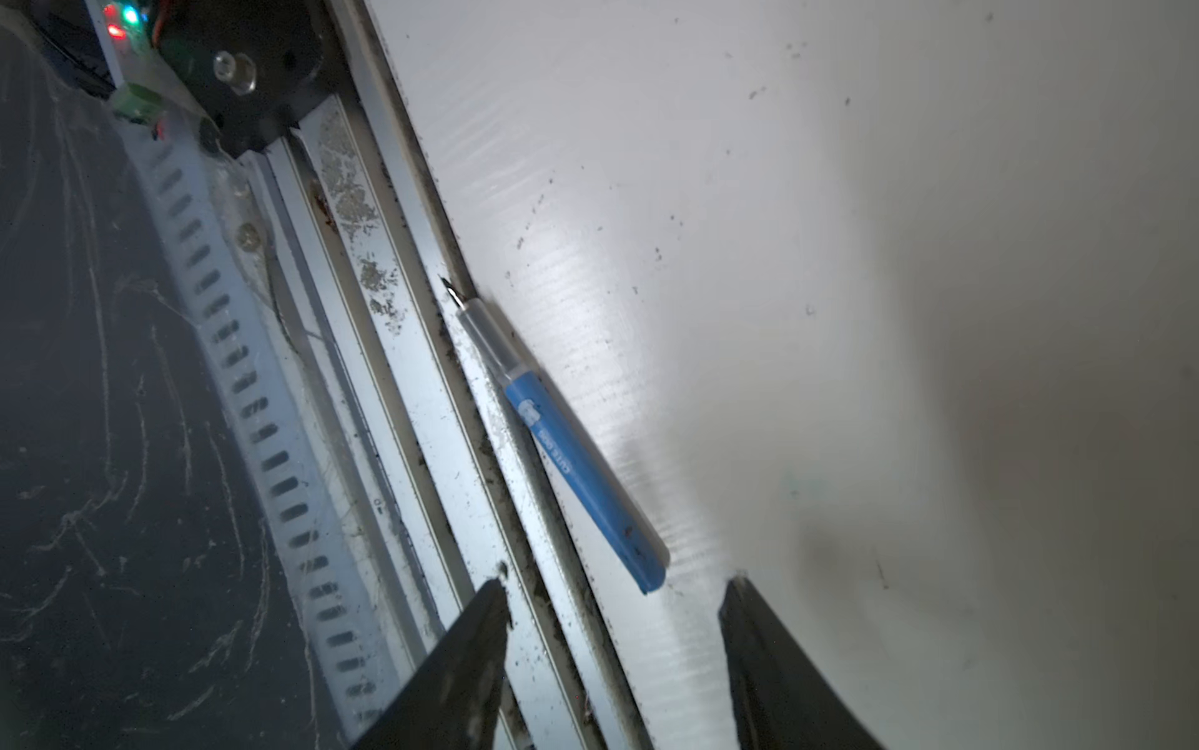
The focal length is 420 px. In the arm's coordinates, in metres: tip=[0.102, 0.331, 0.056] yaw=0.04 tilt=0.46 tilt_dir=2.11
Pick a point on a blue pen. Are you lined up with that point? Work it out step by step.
Blue pen: pixel (522, 386)
Where the gripper would land: (644, 512)
Error right in the image ≈ -0.040 m
Error up in the image ≈ 0.041 m
Image right, in the arm's axes = (cos(yaw), sin(yaw)) = (cos(0.04), sin(0.04)) = (0.999, 0.040)
Image up, in the arm's axes = (-sin(yaw), cos(yaw)) = (-0.040, 0.999)
Move = error right · image right + error up · image up = -0.040 · (0.999, 0.040) + 0.041 · (-0.040, 0.999) = (-0.042, 0.039) m
New position = tip + move = (0.102, 0.331) + (-0.042, 0.039) = (0.060, 0.370) m
Length of the move = √((-0.042)² + 0.039²) = 0.057 m
Lined up (within 0.02 m)? 0.057 ≥ 0.02, so no
